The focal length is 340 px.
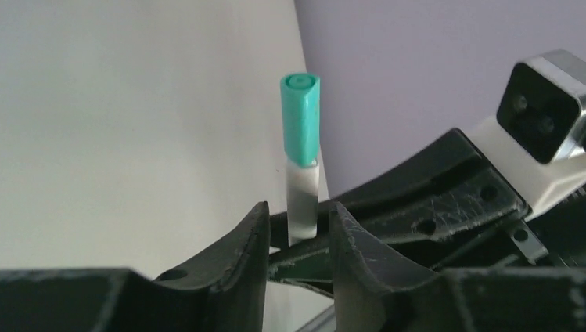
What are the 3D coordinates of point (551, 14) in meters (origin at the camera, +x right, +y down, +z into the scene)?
(0.430, -0.252, 0.544)

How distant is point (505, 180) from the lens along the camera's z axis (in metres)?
0.16

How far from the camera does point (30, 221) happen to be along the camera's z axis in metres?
0.26

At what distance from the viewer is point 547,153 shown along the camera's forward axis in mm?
156

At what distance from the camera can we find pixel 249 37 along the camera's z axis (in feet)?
1.85

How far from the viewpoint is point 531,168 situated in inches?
6.41

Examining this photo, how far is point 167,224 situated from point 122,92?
14.4 centimetres

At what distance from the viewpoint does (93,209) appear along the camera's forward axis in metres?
0.30

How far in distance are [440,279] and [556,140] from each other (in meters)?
0.15

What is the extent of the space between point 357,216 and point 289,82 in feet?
0.29

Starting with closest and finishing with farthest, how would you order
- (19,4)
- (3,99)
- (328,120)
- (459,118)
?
1. (3,99)
2. (19,4)
3. (459,118)
4. (328,120)

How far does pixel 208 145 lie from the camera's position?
43.4 centimetres

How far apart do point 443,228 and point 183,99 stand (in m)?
0.35

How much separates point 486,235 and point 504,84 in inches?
21.04

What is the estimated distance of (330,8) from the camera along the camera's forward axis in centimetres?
74.9

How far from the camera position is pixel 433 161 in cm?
17.5

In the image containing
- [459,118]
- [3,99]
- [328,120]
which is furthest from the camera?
[328,120]

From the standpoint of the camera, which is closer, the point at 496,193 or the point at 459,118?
the point at 496,193

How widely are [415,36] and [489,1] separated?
5.30 inches

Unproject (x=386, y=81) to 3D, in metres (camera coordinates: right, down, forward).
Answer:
(0.192, -0.174, 0.684)

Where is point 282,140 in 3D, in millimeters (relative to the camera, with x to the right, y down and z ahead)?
(-18, -44, 580)

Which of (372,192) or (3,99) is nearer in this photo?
(372,192)
